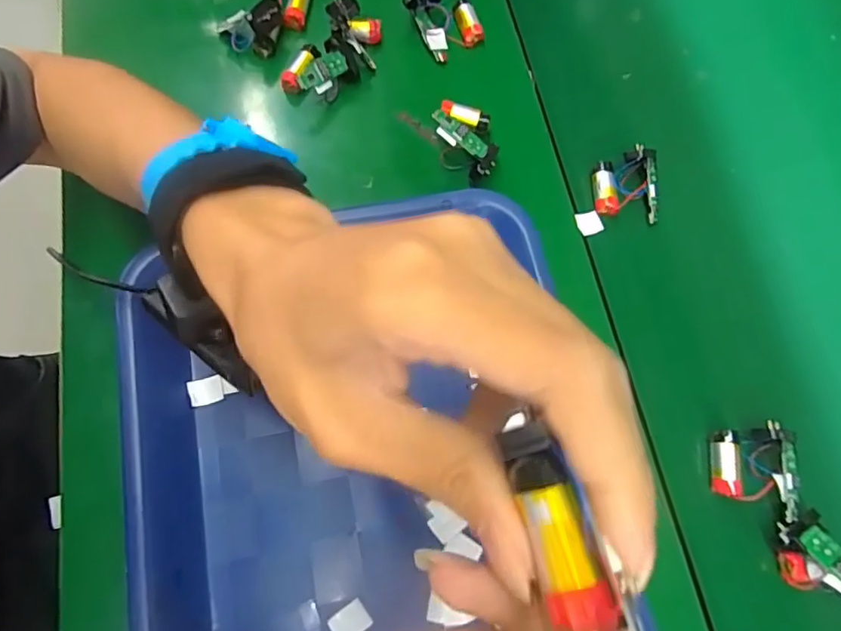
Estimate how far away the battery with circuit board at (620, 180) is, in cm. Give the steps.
Endpoints: (649, 148), (650, 225)
True size: about 5.4 cm
Apparent size = sqrt((650 - 649)^2 + (225 - 148)^2) = 77 px
Focal length: about 580 px
Depth = focal length * true size / apparent size = 580 * 5.4 / 77 = 40.7 cm
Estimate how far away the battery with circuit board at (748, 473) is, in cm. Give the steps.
Endpoints: (782, 426), (782, 519)
True size: about 5.6 cm
Apparent size = 519 - 426 = 93 px
Depth = focal length * true size / apparent size = 580 * 5.6 / 93 = 34.9 cm
